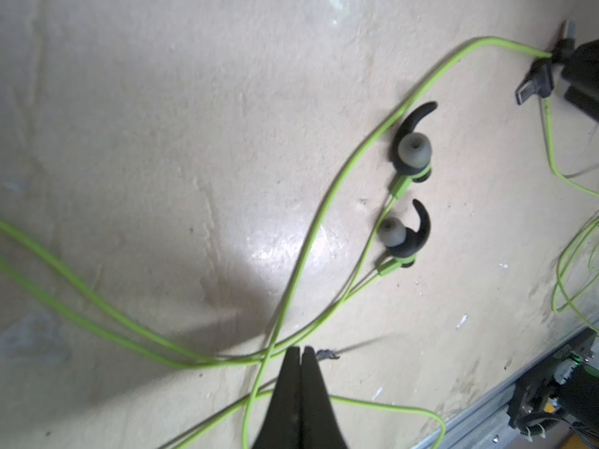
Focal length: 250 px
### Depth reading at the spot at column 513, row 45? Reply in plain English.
In camera coordinates, the spot at column 513, row 45 has a depth of 113 mm.

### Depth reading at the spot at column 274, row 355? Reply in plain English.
In camera coordinates, the spot at column 274, row 355 has a depth of 110 mm.

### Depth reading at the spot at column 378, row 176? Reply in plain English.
In camera coordinates, the spot at column 378, row 176 has a depth of 105 mm.

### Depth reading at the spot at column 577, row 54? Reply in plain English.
In camera coordinates, the spot at column 577, row 54 has a depth of 121 mm.

